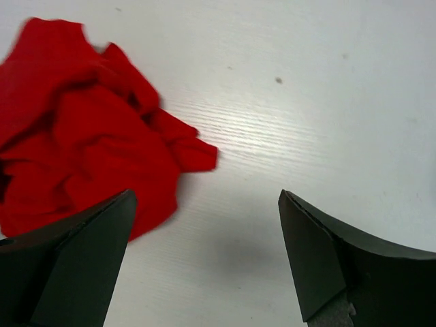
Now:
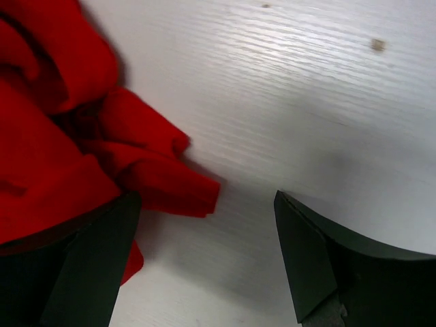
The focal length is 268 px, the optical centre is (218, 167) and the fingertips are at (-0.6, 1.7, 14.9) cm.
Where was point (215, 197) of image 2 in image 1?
[215, 156]
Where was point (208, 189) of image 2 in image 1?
[211, 151]
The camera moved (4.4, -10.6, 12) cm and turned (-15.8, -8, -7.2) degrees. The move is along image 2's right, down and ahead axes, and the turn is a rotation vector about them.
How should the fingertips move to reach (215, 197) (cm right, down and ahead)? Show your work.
Same point in image 1: (215, 156)
Lens distortion: small
Corrected for the turn = (215, 156) rotated by (15.8, 8, 7.2) degrees = (260, 81)
Disparity in y = 81 - 197 = -116 px
Pixels from centre = 81 - 167 = -86 px
Depth = (focal length * move down - pixels from centre * move ahead) / disparity = (268 * (-10.6) - (-86) * 12) / (-116) = (-2840.8 - (-1032)) / (-116) = -1808.8 / (-116) = 15.6 cm
Right of the camera = (x - centre x) * depth / focal length = (215 - 218) * 15.6 / 268 = -0.2 cm
Down from the camera = (y - centre y) * depth / focal length = (197 - 167) * 15.6 / 268 = 1.7 cm
From the fingertips = (right, down, depth) - fingertips = (-0.2, 1.7, 15.6) - (-0.6, 1.7, 14.9) = (0.4, 0.0, 0.7) cm
Between the fingers? yes
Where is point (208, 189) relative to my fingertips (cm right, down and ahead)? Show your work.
Same point in image 1: (211, 151)
Lens distortion: small
Corrected for the turn = (211, 151) rotated by (15.8, 8, 7.2) degrees = (256, 75)
Disparity in y = 75 - 189 = -114 px
Pixels from centre = 75 - 167 = -92 px
Depth = (focal length * move down - pixels from centre * move ahead) / disparity = (268 * (-10.6) - (-92) * 12) / (-114) = (-2840.8 - (-1104)) / (-114) = -1736.8 / (-114) = 15.2 cm
Right of the camera = (x - centre x) * depth / focal length = (208 - 218) * 15.2 / 268 = -0.6 cm
Down from the camera = (y - centre y) * depth / focal length = (189 - 167) * 15.2 / 268 = 1.2 cm
From the fingertips = (right, down, depth) - fingertips = (-0.6, 1.2, 15.2) - (-0.6, 1.7, 14.9) = (0.0, -0.5, 0.3) cm
Between the fingers? maybe
